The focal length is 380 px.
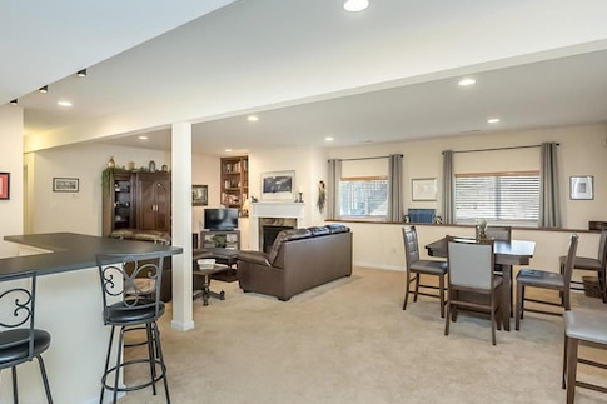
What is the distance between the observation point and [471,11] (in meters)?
2.26

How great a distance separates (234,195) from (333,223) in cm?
296

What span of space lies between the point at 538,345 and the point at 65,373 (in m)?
3.95

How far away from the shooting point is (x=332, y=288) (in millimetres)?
5826

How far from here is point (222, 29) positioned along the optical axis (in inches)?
95.5

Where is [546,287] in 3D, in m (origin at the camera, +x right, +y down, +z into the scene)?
(2.52, 0.88, 4.14)

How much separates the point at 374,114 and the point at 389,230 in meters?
3.04

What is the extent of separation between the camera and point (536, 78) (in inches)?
142

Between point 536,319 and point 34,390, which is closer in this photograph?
point 34,390

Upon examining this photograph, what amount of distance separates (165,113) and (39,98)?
4.54 ft

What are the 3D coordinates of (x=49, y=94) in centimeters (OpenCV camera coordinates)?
(-269, -114, 388)

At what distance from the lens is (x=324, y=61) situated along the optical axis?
2941mm

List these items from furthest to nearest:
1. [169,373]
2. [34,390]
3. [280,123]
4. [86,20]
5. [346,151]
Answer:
[346,151], [280,123], [169,373], [34,390], [86,20]

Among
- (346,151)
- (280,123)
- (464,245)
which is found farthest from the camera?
(346,151)

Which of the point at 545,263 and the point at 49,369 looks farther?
the point at 545,263

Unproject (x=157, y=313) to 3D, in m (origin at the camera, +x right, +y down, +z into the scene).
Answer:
(-0.91, 0.69, 2.35)

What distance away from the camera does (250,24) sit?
92.9 inches

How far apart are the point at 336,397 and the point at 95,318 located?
173cm

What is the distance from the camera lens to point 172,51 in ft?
9.19

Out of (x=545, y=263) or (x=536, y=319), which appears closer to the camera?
(x=536, y=319)

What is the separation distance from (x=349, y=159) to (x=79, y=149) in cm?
533

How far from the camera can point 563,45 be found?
213cm

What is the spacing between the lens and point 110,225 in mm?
7035
